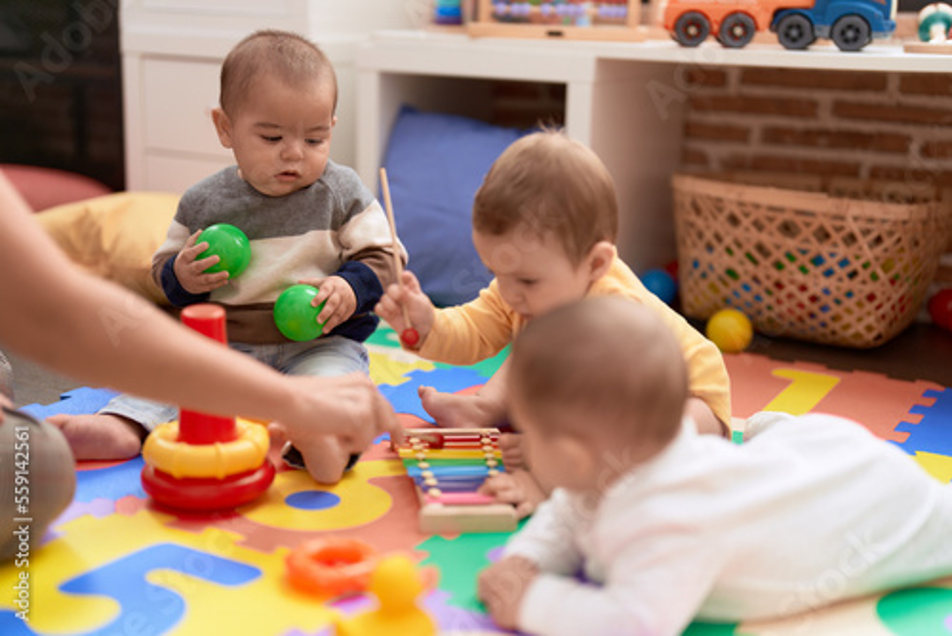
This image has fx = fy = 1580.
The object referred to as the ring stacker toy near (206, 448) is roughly 0.20 m long.
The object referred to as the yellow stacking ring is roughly 0.12 m long.
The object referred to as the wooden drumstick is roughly 0.19 m long.
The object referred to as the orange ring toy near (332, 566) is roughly 0.08 m long.
